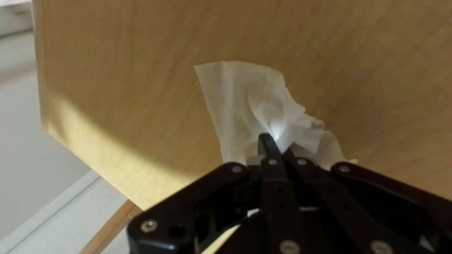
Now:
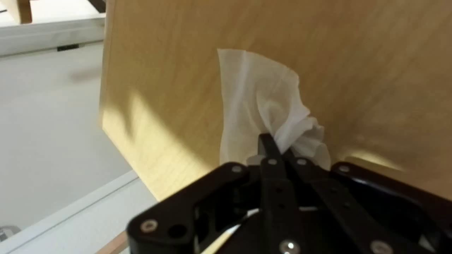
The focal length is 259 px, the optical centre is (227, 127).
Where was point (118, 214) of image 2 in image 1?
[79, 222]
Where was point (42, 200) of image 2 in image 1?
out of view
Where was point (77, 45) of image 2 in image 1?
out of view
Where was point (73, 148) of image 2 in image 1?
[11, 160]
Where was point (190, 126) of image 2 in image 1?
[157, 115]
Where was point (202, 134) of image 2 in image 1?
[172, 122]
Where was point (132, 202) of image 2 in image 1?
[93, 206]
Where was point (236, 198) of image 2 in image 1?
on the gripper
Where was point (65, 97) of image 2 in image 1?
out of view
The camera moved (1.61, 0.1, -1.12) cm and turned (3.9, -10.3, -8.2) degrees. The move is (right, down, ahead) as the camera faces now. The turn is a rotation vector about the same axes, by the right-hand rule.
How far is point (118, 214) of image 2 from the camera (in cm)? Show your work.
In image 1: (79, 222)
Lens distortion: small
Corrected for the turn = (79, 222) rotated by (-3.9, 10.3, 8.2) degrees = (121, 216)
Disparity in x = 121 - 118 = 3 px, too small to triangulate
Estimated depth ≈ 95.3 cm
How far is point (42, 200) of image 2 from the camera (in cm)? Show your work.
In image 1: out of view, so can't triangulate
Estimated depth ≈ 100.9 cm
